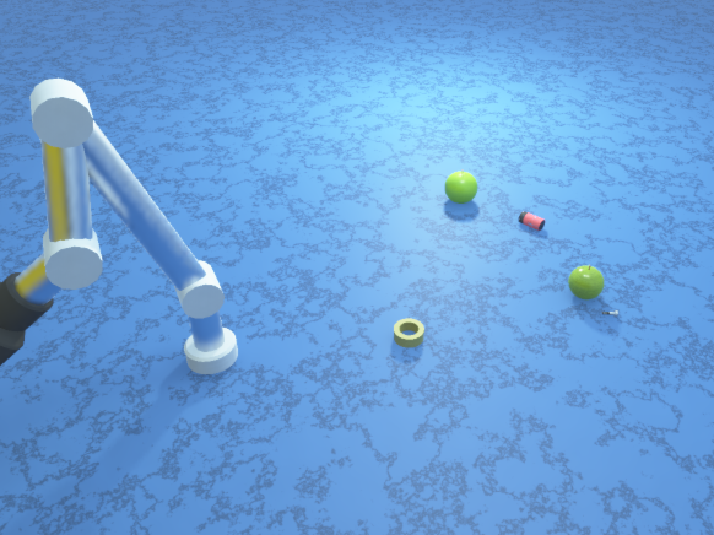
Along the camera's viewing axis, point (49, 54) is 87.9 inches out.
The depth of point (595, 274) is 41.1 inches.
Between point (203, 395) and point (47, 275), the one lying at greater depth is point (203, 395).
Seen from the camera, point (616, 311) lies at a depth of 40.6 inches.
